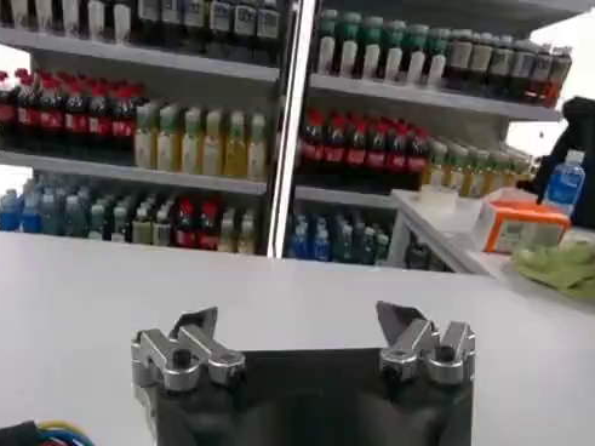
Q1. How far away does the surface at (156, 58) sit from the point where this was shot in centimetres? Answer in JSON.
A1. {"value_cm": 115.9}

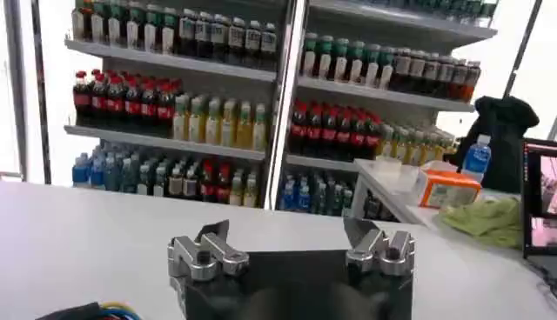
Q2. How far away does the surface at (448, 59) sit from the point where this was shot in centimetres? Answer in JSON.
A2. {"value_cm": 131.0}

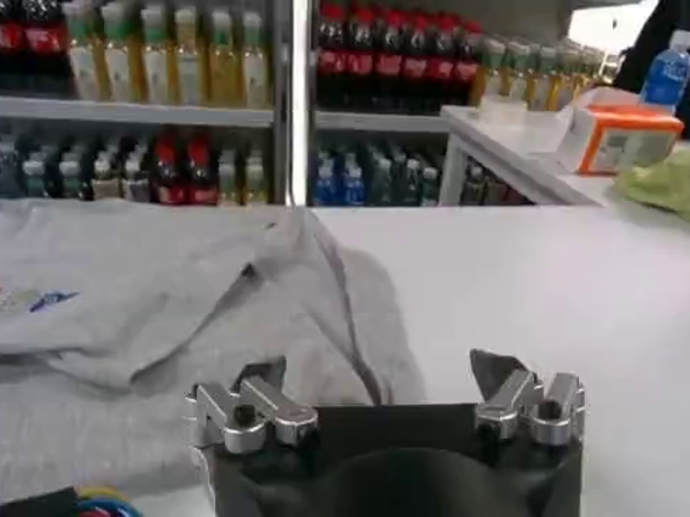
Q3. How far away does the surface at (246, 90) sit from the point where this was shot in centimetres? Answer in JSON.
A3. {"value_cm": 109.0}

